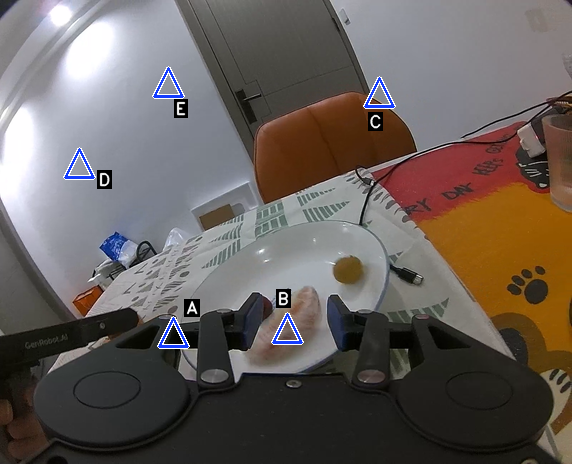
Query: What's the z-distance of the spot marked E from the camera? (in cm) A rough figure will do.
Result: It's about 136cm away.
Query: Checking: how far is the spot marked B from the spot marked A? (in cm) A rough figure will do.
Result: approx 14cm
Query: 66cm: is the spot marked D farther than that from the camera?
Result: Yes
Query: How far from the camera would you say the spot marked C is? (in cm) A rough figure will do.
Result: Close to 137cm.
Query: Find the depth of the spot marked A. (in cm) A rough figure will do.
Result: Maybe 8cm.
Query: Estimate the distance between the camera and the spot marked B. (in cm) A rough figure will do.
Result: That's 21cm.
